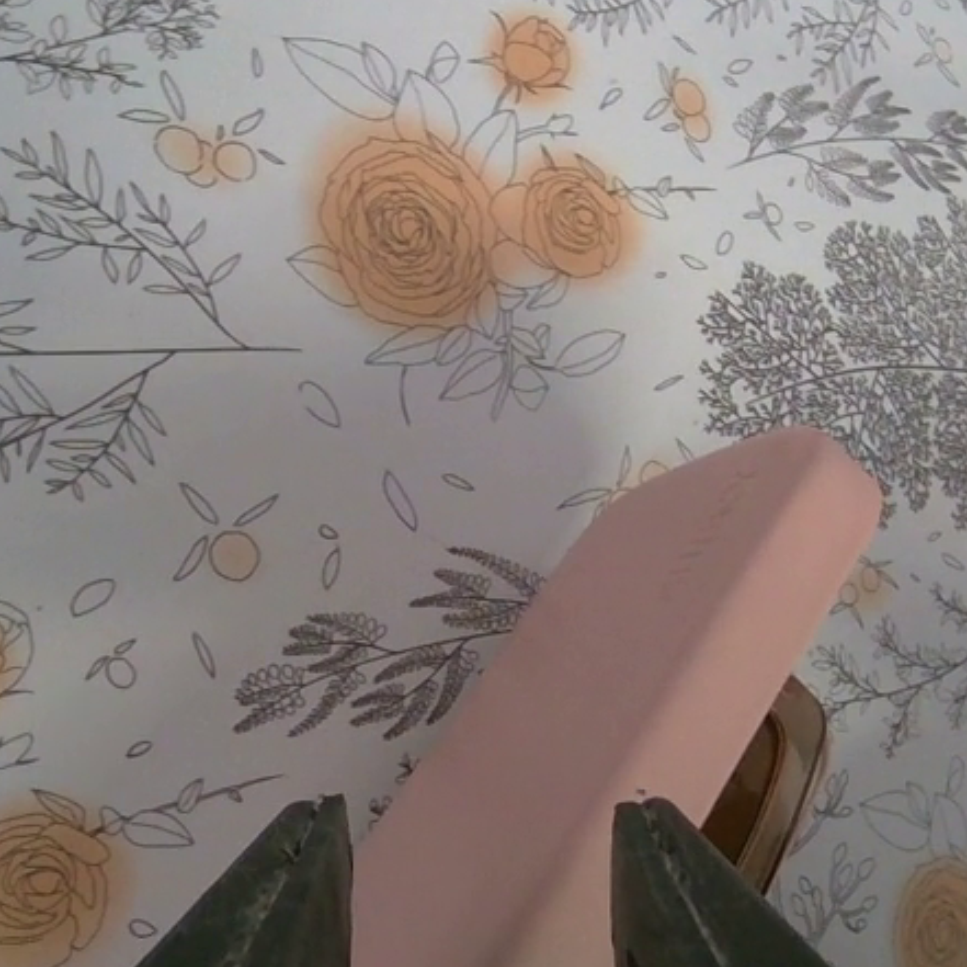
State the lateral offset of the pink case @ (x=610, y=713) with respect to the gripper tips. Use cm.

1.7 centimetres to the right.

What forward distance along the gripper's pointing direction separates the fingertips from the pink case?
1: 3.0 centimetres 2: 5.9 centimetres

1

